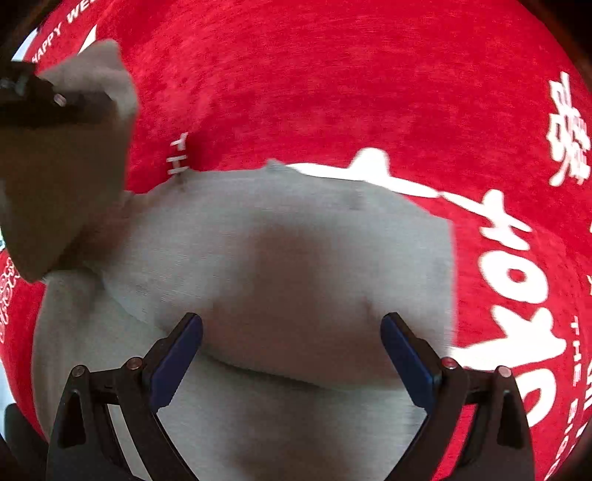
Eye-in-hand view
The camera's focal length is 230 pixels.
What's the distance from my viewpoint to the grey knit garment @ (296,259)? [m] 0.164 meters.
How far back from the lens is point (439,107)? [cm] 16.1 centimeters.
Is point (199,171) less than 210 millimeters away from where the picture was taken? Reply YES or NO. NO.
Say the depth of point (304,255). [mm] 165 millimeters.
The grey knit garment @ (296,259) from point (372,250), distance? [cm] 5.6 centimeters.
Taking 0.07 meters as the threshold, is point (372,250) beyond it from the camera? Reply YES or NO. YES.
